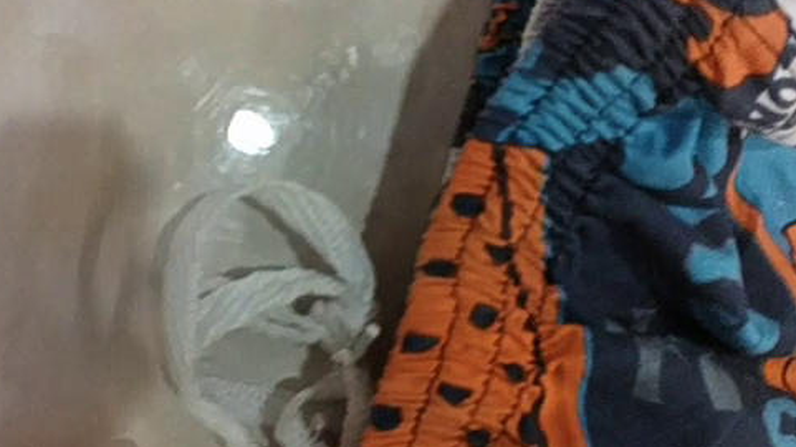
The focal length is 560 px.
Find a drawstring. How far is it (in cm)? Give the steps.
Location: (303, 308)
Edge pixels: (167, 339), (373, 339)
Size in pixels = 373 - 167 = 206 px
True size ~ 4.1 cm
Depth = focal length * true size / size in pixels = 560 * 4.1 / 206 = 11.1 cm
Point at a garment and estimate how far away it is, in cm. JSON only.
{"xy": [644, 305], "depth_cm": 9.6}
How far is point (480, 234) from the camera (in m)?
0.091
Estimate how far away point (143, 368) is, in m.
0.103
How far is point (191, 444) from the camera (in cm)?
10.6
